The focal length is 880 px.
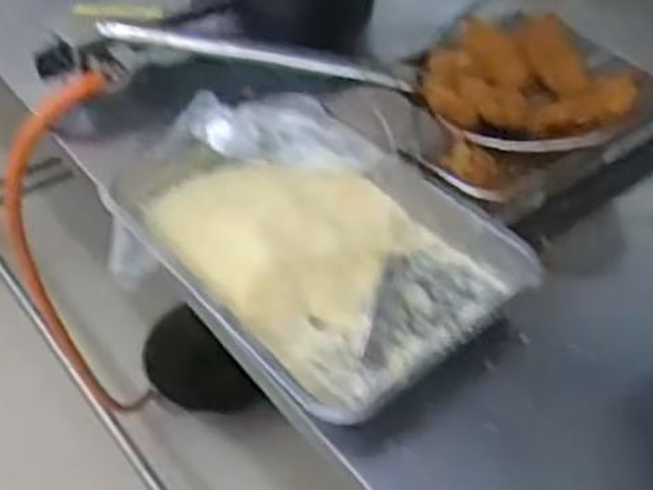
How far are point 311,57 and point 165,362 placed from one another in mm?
879

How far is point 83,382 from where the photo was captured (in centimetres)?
169.4

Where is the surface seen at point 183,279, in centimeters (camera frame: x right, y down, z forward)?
(-13.7, 3.3, 83.5)

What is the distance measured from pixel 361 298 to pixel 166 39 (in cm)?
38.9

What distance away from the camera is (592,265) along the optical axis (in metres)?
1.110

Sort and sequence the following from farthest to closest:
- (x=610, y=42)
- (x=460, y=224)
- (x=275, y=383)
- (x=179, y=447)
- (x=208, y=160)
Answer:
(x=179, y=447)
(x=610, y=42)
(x=208, y=160)
(x=460, y=224)
(x=275, y=383)

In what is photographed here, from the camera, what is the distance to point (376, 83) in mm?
1027

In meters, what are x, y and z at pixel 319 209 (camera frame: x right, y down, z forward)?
(-0.007, -0.038, 0.946)

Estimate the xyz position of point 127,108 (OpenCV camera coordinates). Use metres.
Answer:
(-0.264, -0.181, 1.161)

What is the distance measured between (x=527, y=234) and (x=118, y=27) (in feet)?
1.690

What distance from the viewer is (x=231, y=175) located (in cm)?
99.0

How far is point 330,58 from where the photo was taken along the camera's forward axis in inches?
42.14

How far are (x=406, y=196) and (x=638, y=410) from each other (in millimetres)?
316

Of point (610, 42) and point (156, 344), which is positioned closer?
point (610, 42)

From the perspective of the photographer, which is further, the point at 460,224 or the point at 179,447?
the point at 179,447

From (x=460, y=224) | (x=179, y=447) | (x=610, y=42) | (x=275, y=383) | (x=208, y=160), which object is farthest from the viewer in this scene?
(x=179, y=447)

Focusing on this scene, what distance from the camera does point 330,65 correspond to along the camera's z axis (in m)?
1.062

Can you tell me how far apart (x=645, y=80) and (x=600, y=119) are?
7.5 cm

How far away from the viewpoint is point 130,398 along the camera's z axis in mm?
1764

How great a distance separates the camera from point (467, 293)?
0.876 meters

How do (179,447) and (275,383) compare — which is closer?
(275,383)

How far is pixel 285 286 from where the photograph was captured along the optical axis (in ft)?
2.892

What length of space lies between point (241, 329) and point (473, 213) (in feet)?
0.873
